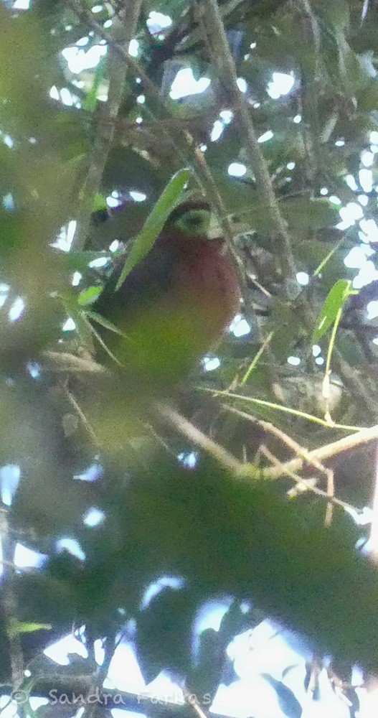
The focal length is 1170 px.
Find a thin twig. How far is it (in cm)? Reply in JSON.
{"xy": [296, 450], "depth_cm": 97.0}
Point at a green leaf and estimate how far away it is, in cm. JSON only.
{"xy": [154, 222], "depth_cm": 93.6}
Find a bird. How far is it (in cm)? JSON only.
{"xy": [170, 301], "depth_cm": 129.4}
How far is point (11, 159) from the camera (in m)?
0.762
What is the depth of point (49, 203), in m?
0.769
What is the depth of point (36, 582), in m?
0.910
